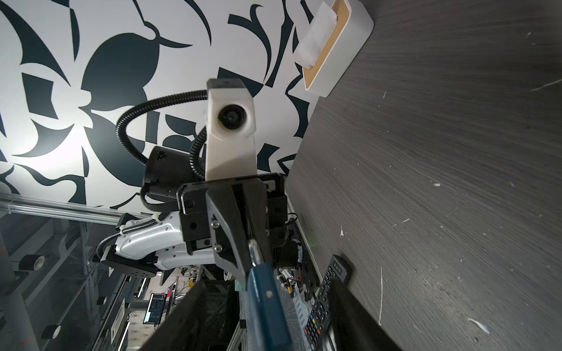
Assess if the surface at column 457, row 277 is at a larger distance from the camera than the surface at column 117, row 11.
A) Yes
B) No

B

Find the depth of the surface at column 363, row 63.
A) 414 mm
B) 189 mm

A

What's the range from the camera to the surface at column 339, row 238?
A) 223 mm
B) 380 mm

B

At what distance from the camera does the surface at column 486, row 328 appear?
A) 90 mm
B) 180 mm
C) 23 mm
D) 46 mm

B

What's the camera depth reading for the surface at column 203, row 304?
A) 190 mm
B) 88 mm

B

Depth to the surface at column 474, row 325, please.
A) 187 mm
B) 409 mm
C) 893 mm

A

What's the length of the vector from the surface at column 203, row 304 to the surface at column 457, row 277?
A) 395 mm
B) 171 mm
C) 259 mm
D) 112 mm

C

